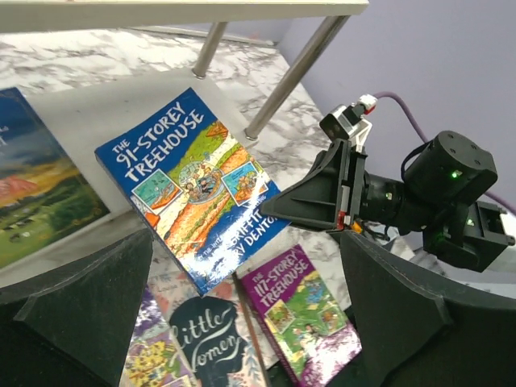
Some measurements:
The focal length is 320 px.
Measure the gap from the fingertips to the blue book at (192, 181). Round it. Say it as you would aloud. -> twenty centimetres
Determine the left-right offset of the pale shelf board at (20, 15) from the fingertips. Round it. Say it as you would aloud. -> left: ten centimetres
Could you tell me how far to the left or right the purple book at (314, 339) is from the fingers? Round it. Say it as you would aloud. -> right: nine centimetres
The purple book at (314, 339): still ahead of the fingertips after they advance 20 centimetres in the direction they face? (Y/N) -> N
